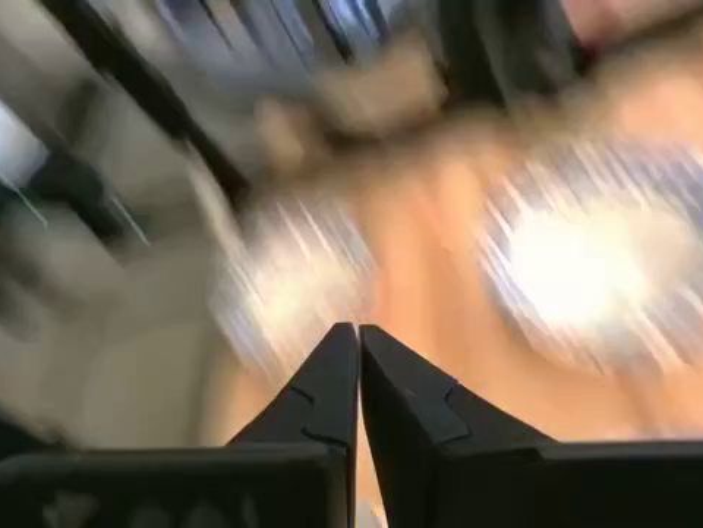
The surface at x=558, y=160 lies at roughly 17.9 in from the camera.
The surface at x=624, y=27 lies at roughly 19.5 in from the camera.
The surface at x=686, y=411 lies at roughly 12.5 in from the camera.
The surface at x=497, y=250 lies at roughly 17.1 in from the camera.
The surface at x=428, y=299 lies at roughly 17.2 in from the camera.
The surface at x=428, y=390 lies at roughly 2.9 in from the camera.
